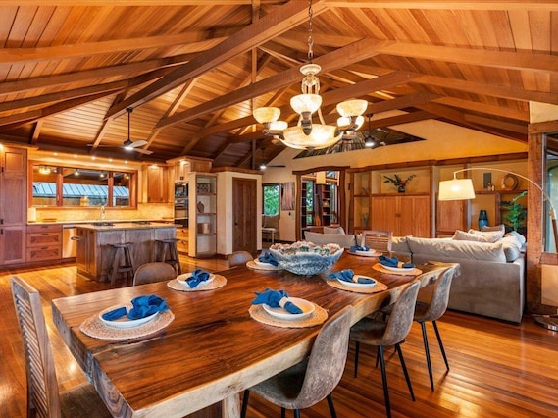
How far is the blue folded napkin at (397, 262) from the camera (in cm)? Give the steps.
Edges: (378, 260), (414, 265)
True span ≈ 30.1 cm
Apparent span = √((414 - 378)² + (265 - 260)²) = 36 px
Focal length ≈ 300 px
Depth = focal length · true span / apparent span = 300 · 30.1 / 36 = 250.8 cm
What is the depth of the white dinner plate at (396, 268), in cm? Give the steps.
Edges: (377, 265), (415, 266)
True span ≈ 30.0 cm
Apparent span = √((415 - 377)² + (266 - 265)²) = 38 px
Depth = focal length · true span / apparent span = 300 · 30.0 / 38 = 236.8 cm
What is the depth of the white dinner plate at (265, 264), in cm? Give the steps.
Edges: (254, 259), (274, 266)
True span ≈ 18.5 cm
Apparent span = √((274 - 254)² + (266 - 259)²) = 21 px
Depth = focal length · true span / apparent span = 300 · 18.5 / 21 = 264.3 cm
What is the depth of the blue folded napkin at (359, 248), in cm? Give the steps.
Edges: (350, 248), (369, 248)
True span ≈ 21.8 cm
Apparent span = 369 - 350 = 19 px
Depth = focal length · true span / apparent span = 300 · 21.8 / 19 = 344.2 cm
